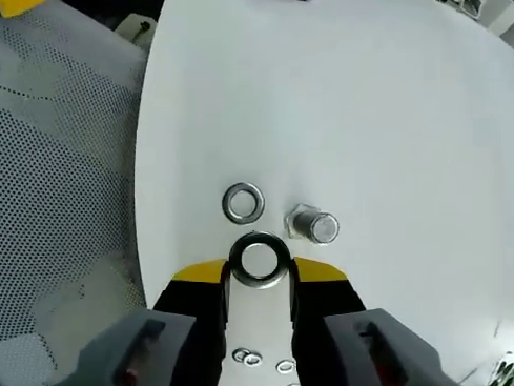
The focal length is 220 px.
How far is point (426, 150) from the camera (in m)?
0.19
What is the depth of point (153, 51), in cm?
23.0
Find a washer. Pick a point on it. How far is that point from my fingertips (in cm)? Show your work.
Where the fingertips would meet: pixel (269, 254), depth ~ 12.8 cm
Washer: pixel (241, 187), depth ~ 19.1 cm
Forward = object depth - fingertip depth = 19.1 - 12.8 = 6.3 cm
Right of the fingertips ~ -2.0 cm
Down from the fingertips ~ -3.5 cm
Distance = sqrt(forward**2 + right**2 + down**2) = sqrt(6.3**2 + (-2.0)**2 + (-3.5)**2) = 7.5 cm
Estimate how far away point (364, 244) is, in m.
0.18
